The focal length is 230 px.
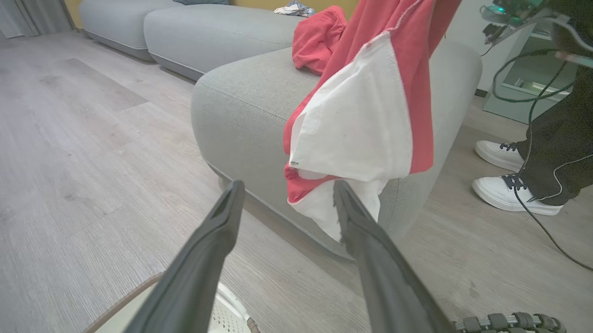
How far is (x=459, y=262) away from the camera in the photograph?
56.6 cm

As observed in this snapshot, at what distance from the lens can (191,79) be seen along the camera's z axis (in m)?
1.410

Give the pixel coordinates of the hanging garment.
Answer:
(366, 115)

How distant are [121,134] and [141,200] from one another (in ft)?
1.404

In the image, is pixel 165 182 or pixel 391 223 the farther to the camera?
pixel 165 182

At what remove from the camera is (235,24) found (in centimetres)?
100.9

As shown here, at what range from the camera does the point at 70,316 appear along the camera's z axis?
429 millimetres

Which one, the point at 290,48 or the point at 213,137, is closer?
the point at 213,137

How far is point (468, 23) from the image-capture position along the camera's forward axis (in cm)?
122.4

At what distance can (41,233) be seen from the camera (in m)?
0.562

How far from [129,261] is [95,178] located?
372 mm

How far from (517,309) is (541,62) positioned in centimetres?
132.2

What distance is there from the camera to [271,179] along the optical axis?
464 millimetres

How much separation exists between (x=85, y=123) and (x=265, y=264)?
104.6cm

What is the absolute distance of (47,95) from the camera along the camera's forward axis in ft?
3.847

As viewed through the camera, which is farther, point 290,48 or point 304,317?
point 290,48

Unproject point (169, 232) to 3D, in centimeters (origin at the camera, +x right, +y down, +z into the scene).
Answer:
(-33.0, 19.5, 59.3)

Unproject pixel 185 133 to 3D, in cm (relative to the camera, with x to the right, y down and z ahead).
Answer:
(-45.7, -10.8, 94.9)
